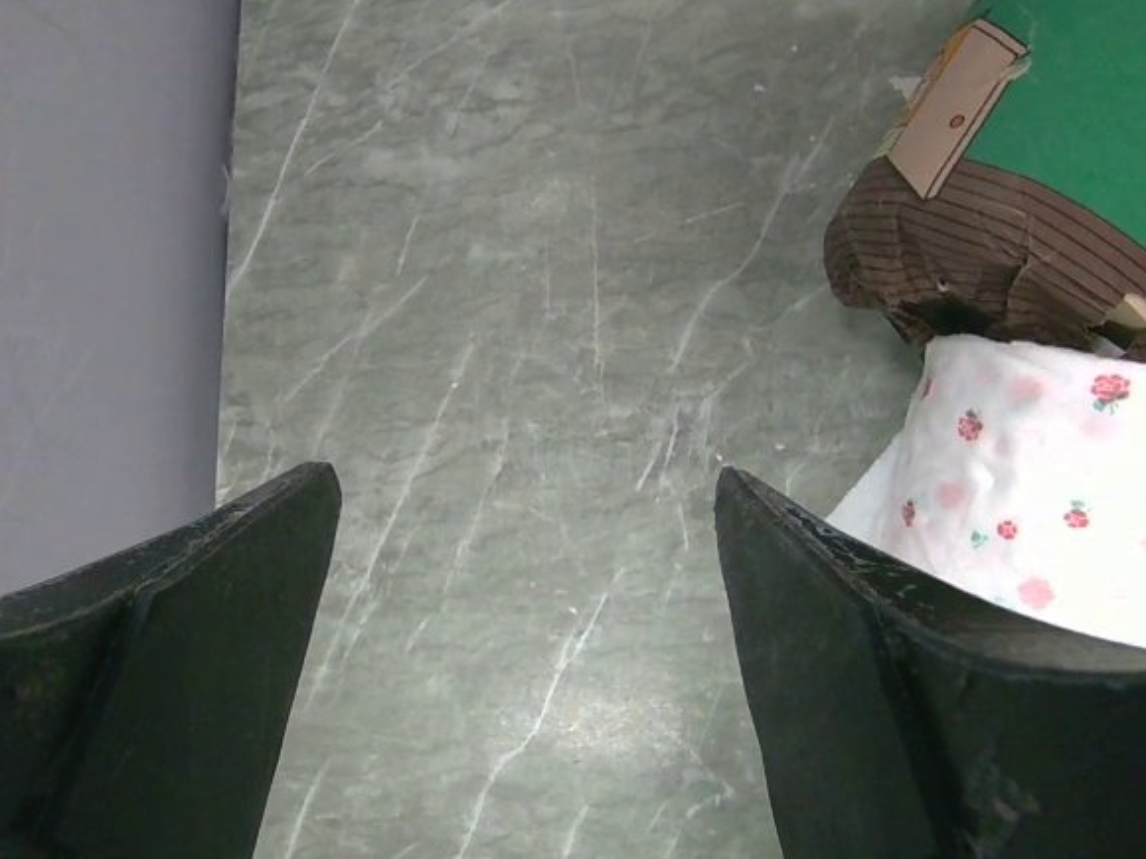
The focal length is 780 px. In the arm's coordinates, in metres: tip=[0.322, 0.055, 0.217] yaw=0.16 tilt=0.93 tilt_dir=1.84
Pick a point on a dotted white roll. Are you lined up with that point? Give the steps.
Dotted white roll: at (1052, 506)
Going straight down, the gripper lands at: (638, 454)
Offset right in the image ≈ 0.131 m
Offset up in the image ≈ -0.012 m
Image right, in the arm's axes = (cos(yaw), sin(yaw)) = (cos(0.16), sin(0.16)) = (0.987, 0.159)
Image up, in the arm's axes = (-sin(yaw), cos(yaw)) = (-0.159, 0.987)
Move = offset right × image right + offset up × image up = 0.131 × (0.987, 0.159) + (-0.012) × (-0.159, 0.987) = (0.131, 0.009) m
New position = tip + move = (0.322, 0.055) + (0.131, 0.009) = (0.453, 0.064) m
Distance to move = √(0.131² + 0.009²) = 0.131 m
Lined up (within 0.02 m)? 0.131 ≥ 0.02, so no
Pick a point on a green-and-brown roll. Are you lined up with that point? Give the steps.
Green-and-brown roll: at (1052, 131)
Going straight down, the gripper lands at: (638, 454)
Offset right in the image ≈ 0.134 m
Offset up in the image ≈ 0.101 m
Image right, in the arm's axes = (cos(yaw), sin(yaw)) = (cos(0.16), sin(0.16)) = (0.987, 0.159)
Image up, in the arm's axes = (-sin(yaw), cos(yaw)) = (-0.159, 0.987)
Move = offset right × image right + offset up × image up = 0.134 × (0.987, 0.159) + 0.101 × (-0.159, 0.987) = (0.116, 0.121) m
New position = tip + move = (0.322, 0.055) + (0.116, 0.121) = (0.438, 0.176) m
Distance to move = √(0.116² + 0.121²) = 0.168 m
Lined up (within 0.02 m)? 0.168 ≥ 0.02, so no
